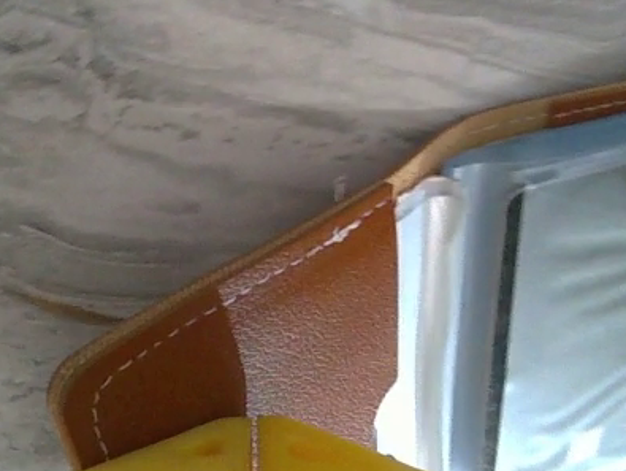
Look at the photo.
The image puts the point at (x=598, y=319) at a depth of 12.5 cm.
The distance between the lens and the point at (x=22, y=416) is 10.3 cm.
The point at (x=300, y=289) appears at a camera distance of 9.4 cm.
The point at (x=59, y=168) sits 8.6 cm from the camera.
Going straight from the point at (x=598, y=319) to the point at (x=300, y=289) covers 6.5 cm.
